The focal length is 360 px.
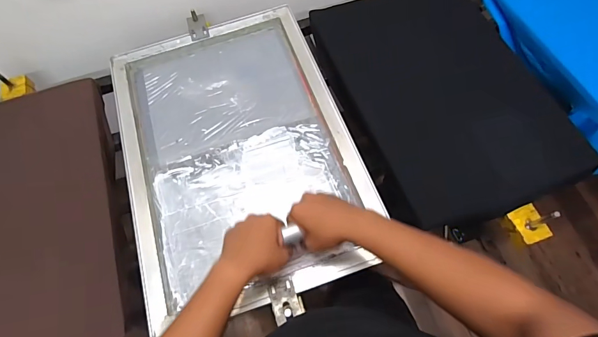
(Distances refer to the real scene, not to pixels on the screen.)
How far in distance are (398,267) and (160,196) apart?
1.640ft

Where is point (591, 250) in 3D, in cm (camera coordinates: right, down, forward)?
(120.9, 33.7, 152.8)

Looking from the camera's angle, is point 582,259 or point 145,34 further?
point 582,259

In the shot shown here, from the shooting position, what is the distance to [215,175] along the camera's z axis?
0.747 metres

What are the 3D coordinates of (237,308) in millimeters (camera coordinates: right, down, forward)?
(-106, 237, 607)

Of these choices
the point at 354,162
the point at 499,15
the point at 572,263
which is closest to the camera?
the point at 354,162

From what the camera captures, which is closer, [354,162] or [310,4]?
[354,162]

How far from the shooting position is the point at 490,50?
86.9cm

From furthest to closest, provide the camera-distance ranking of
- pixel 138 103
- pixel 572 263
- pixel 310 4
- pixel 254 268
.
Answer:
pixel 572 263 → pixel 310 4 → pixel 138 103 → pixel 254 268

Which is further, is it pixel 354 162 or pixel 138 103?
pixel 138 103

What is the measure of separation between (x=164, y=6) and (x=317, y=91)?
1.943 ft

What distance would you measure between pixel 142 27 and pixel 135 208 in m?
0.615

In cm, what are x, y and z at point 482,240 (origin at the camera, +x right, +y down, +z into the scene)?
(74.9, 29.4, 149.2)

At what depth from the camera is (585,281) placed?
4.993 feet

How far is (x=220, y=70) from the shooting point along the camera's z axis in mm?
858

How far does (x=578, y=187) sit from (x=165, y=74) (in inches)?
66.90

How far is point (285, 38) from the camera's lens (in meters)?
0.874

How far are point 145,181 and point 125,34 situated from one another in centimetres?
53.3

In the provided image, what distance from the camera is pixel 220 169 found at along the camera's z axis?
752mm

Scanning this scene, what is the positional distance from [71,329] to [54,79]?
2.642 feet

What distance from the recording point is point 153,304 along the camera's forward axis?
2.066ft

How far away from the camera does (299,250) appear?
603 mm

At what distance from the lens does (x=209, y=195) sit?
0.729 m
